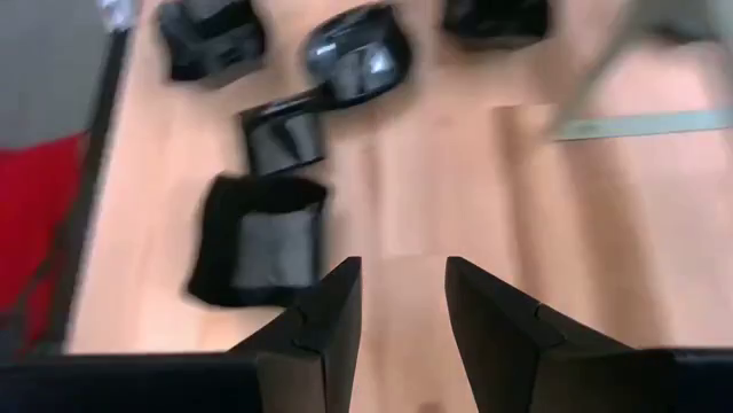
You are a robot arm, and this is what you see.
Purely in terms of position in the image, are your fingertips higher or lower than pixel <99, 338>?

higher

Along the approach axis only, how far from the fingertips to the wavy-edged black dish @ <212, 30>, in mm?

248

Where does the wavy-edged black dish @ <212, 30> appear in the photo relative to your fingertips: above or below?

above

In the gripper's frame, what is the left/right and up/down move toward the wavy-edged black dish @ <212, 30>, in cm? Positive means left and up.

[15, 9]

